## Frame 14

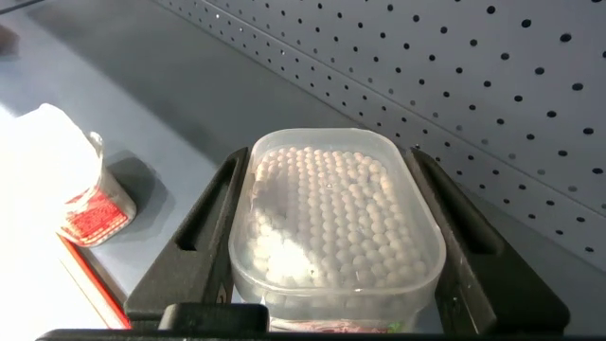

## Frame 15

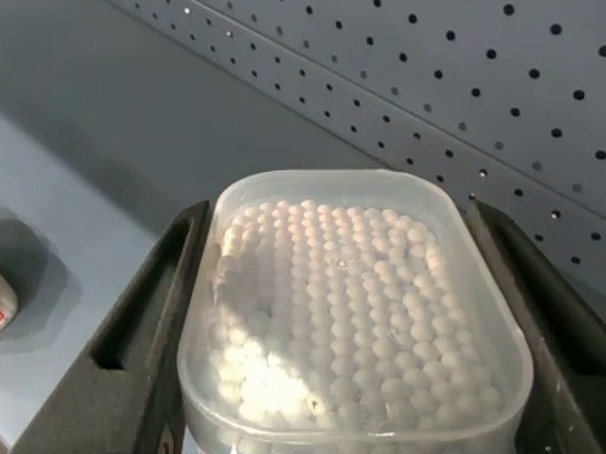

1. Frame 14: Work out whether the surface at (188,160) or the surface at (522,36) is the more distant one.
The surface at (188,160)
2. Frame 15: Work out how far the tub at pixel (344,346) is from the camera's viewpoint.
102 mm
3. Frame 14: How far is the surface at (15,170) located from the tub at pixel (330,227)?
254 mm
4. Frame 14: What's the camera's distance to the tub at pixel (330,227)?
106 mm
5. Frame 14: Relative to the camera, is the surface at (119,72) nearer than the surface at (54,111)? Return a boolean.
False
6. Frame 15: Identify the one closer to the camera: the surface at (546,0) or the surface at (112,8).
The surface at (546,0)
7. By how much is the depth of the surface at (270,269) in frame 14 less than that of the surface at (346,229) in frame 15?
39 mm
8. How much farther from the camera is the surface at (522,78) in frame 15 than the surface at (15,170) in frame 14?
59 mm
